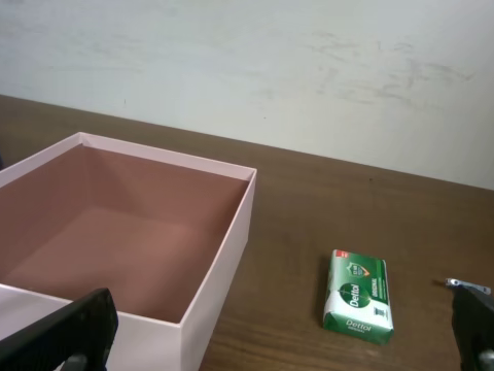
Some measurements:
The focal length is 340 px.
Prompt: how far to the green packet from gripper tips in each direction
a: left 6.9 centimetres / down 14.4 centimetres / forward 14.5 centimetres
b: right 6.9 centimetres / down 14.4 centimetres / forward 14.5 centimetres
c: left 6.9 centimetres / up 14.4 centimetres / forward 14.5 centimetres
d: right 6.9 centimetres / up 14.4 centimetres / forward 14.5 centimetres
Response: b

